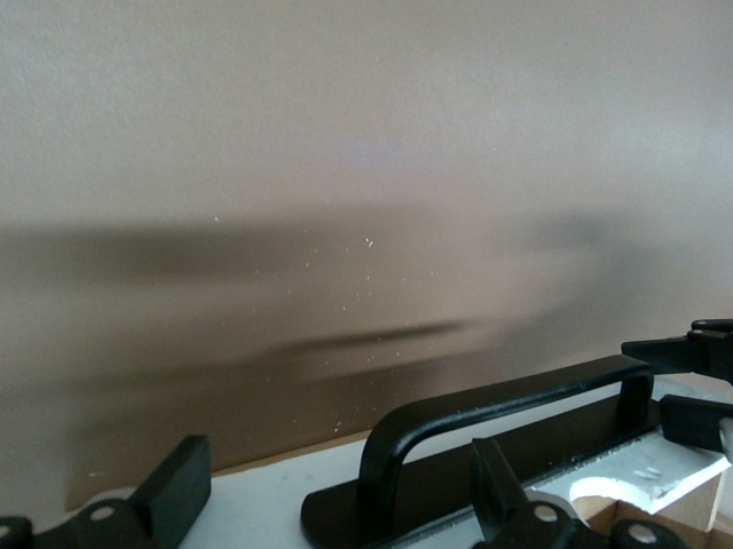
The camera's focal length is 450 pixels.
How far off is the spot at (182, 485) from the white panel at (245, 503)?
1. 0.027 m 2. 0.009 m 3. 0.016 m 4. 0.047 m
1. 0.027 m
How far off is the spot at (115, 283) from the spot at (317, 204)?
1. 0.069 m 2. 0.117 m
2. 0.117 m
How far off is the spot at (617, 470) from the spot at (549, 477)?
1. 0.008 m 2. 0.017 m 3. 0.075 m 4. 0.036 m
4. 0.036 m
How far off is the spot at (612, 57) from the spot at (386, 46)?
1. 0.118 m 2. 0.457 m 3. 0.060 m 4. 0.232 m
4. 0.232 m
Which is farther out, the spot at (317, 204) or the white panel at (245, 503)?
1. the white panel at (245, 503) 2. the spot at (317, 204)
2. the spot at (317, 204)
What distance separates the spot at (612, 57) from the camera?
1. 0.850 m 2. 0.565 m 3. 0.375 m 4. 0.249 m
3. 0.375 m
